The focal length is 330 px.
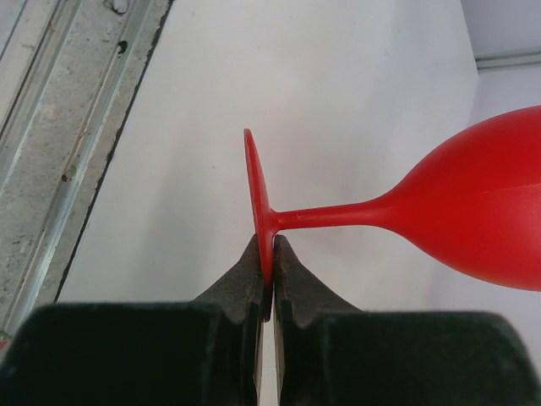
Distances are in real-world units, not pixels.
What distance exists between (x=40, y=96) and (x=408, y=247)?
57.8 centimetres

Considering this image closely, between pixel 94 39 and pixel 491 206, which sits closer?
pixel 491 206

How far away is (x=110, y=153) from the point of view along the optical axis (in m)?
0.189

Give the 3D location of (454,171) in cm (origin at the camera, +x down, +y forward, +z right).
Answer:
(-1.1, 11.9, 6.6)

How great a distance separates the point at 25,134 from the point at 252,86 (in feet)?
0.517

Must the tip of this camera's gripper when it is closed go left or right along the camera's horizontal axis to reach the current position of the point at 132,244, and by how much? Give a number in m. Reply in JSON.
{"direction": "left", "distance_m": 0.087}

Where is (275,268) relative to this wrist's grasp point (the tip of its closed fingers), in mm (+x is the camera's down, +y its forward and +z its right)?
(4, -46, 3)

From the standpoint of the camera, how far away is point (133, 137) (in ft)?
0.650

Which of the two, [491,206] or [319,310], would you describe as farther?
[491,206]

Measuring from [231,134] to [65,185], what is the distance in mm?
120

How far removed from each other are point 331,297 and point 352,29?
1.155 feet

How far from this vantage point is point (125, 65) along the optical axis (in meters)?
0.188

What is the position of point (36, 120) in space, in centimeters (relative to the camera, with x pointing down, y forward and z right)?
(-4.1, 16.1, -11.7)

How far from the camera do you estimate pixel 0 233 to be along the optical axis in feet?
0.515

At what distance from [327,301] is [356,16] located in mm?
369

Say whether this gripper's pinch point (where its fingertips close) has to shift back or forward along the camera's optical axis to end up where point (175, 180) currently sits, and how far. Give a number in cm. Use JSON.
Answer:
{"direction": "forward", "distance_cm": 7.4}

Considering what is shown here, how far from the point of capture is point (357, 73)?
1.229ft

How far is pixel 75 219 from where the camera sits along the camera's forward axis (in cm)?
18.1

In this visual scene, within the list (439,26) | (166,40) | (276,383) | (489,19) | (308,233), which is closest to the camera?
(276,383)

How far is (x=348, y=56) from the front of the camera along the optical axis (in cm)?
35.8

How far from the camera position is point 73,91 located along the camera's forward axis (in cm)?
17.1

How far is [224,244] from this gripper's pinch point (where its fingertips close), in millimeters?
122

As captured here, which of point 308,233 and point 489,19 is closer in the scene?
point 308,233

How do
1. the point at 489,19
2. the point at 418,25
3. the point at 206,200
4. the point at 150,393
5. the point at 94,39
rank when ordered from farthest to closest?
the point at 489,19, the point at 418,25, the point at 206,200, the point at 94,39, the point at 150,393

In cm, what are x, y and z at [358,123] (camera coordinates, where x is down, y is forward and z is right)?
(-9.4, 39.5, 10.3)

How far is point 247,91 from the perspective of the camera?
10.19 inches

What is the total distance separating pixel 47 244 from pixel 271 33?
22.1 cm
